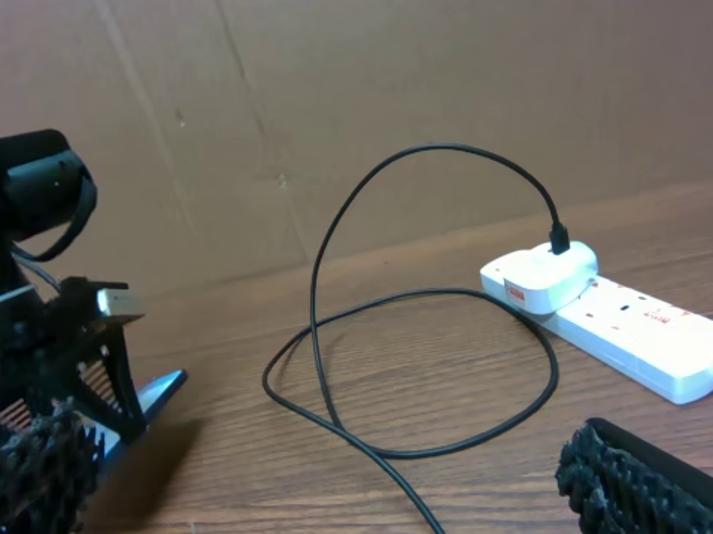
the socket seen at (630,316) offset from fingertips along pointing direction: 22.2 cm
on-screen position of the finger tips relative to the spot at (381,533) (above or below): above
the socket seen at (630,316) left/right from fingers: right by 20.2 cm
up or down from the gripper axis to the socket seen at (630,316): down
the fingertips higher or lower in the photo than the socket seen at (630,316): lower
